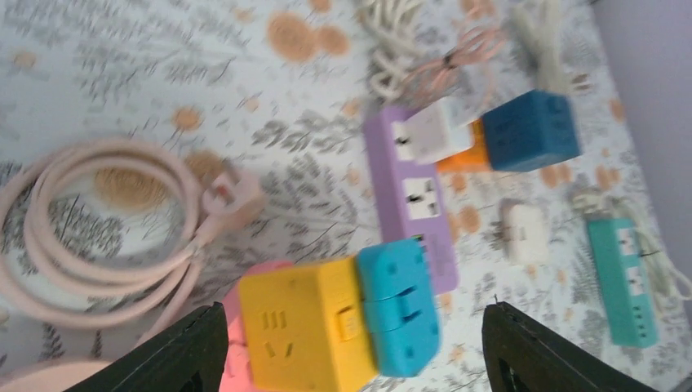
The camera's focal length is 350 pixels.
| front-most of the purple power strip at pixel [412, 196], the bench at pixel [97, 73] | the bench |
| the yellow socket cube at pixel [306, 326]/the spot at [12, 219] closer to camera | the yellow socket cube at pixel [306, 326] |
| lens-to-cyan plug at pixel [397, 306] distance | 170 mm |
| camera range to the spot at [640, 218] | 491 mm |
